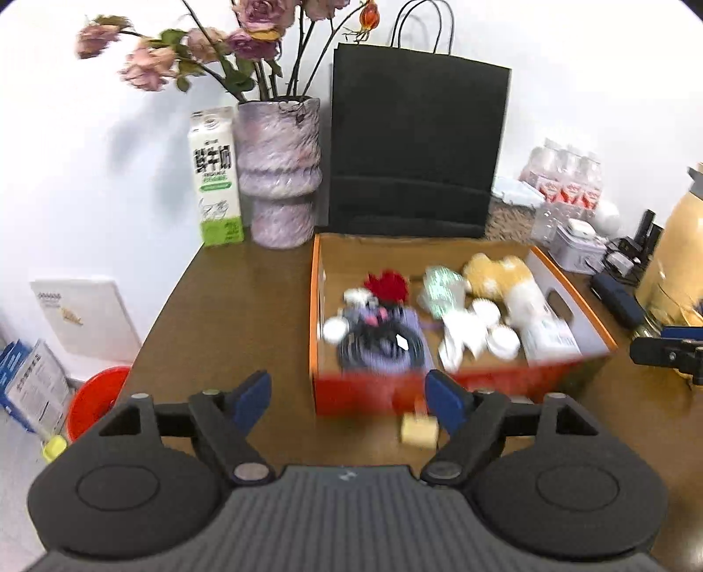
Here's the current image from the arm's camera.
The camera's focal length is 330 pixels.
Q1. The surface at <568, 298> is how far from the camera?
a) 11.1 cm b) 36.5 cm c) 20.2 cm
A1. b

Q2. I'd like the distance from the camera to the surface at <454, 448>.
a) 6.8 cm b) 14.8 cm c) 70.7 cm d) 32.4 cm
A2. a

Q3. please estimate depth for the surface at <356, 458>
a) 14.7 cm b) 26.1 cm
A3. b

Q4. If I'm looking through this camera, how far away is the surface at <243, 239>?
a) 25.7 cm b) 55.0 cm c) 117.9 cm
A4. b

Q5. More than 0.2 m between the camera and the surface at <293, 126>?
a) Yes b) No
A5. a

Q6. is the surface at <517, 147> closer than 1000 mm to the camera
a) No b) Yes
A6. b

